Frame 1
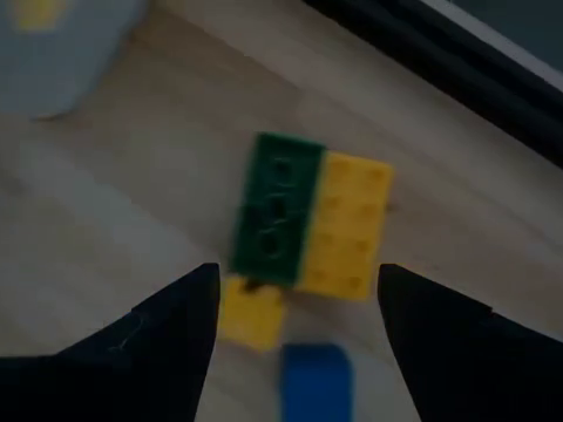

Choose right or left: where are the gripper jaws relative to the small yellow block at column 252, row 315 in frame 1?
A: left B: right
B: right
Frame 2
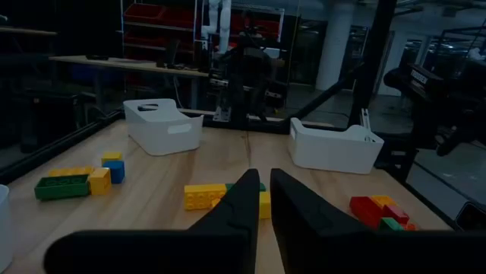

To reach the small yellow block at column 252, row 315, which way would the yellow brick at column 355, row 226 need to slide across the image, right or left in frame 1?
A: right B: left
B: left
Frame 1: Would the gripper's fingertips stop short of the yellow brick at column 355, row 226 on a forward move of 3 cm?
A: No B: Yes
B: Yes
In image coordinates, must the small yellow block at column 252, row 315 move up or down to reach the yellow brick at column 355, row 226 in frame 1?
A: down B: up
B: up
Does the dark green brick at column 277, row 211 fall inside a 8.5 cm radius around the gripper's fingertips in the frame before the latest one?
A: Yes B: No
A: Yes
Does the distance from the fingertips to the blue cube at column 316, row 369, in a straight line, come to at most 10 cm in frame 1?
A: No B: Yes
B: Yes
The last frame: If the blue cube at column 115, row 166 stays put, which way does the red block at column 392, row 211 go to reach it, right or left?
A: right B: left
B: left
